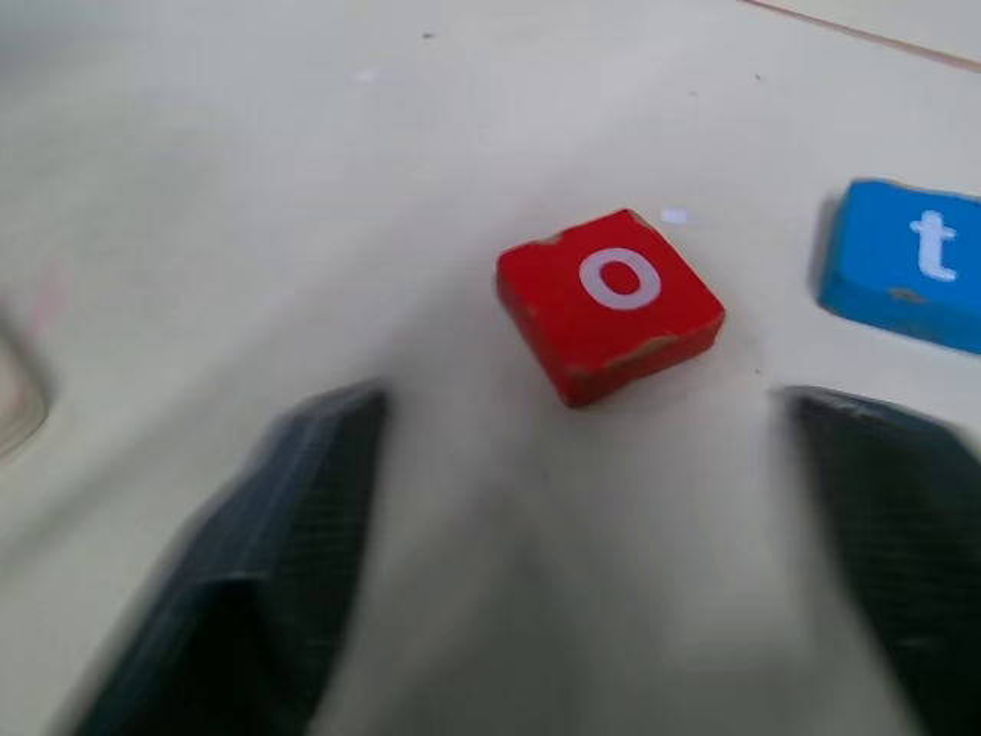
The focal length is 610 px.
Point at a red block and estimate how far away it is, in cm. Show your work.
Pixel: (607, 305)
Opposite edges: (525, 337), (686, 265)
Size in pixels = sqrt((686 - 525)^2 + (337 - 265)^2) = 176 px
True size: about 3.3 cm
Distance = focal length * true size / size in pixels = 610 * 3.3 / 176 = 11.4 cm
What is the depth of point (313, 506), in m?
0.070
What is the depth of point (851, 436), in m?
0.082
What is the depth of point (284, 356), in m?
0.113
